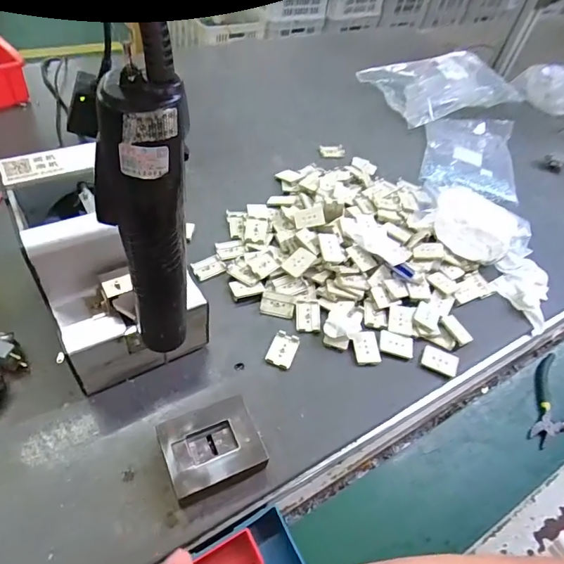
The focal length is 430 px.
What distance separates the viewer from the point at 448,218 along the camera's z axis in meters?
0.582

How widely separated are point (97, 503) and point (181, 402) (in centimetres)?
10.6

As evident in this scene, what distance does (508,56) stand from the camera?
0.900 meters

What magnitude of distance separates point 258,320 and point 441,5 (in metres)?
2.346

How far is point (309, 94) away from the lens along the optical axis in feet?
2.605

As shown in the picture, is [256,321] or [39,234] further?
[256,321]

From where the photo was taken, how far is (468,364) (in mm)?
477

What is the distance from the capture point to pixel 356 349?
0.475 metres

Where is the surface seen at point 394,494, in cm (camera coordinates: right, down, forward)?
(11.2, 21.0, 42.9)

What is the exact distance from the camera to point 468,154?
72.8 cm

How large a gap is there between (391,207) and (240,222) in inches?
8.20

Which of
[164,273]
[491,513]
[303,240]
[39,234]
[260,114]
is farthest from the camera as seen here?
[260,114]

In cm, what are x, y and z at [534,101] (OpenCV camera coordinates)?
(52.6, -37.5, 90.2)

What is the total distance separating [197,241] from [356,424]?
28.7 centimetres

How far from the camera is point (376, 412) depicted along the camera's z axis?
17.54 inches

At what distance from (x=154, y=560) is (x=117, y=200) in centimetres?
28.5

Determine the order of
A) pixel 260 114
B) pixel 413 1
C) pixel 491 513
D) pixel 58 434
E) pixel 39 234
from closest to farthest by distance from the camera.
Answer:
pixel 39 234 → pixel 58 434 → pixel 491 513 → pixel 260 114 → pixel 413 1

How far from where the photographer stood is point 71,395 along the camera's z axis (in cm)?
40.9

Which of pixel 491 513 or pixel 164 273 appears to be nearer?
pixel 164 273

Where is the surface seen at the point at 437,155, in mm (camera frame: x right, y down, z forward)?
(256, -207, 713)

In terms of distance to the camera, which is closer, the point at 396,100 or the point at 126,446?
the point at 126,446

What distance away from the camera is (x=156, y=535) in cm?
34.7

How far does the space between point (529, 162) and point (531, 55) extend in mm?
233
